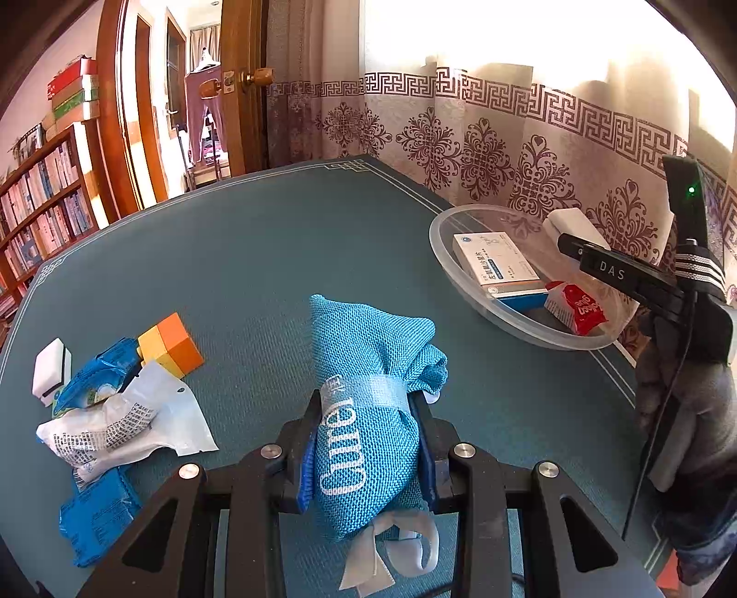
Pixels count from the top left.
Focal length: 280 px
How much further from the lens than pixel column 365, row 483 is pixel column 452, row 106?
22.0 cm
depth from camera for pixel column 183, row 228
31.4 cm
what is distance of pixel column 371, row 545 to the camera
6.6 cm
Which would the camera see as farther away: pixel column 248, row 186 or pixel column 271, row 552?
pixel column 248, row 186
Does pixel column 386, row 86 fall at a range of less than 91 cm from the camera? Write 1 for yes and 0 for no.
1
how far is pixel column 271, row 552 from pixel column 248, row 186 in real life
49.2 cm
